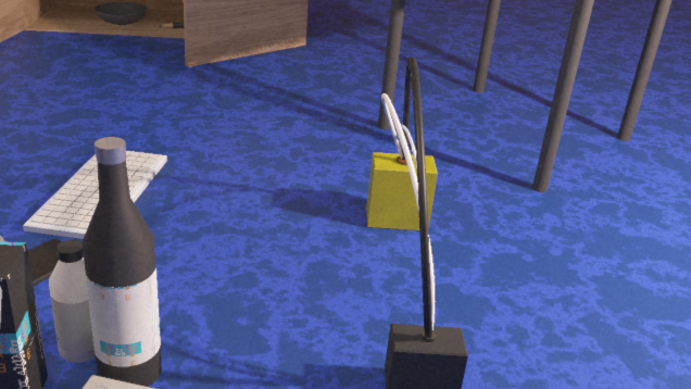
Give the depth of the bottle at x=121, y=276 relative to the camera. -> 0.754 metres
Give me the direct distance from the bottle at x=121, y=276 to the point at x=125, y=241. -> 0.039 metres
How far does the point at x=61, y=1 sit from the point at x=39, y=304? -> 1.612 metres
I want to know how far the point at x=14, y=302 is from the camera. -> 0.719 metres
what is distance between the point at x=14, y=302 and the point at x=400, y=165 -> 0.643 metres
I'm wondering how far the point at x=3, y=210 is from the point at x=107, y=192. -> 0.540 metres
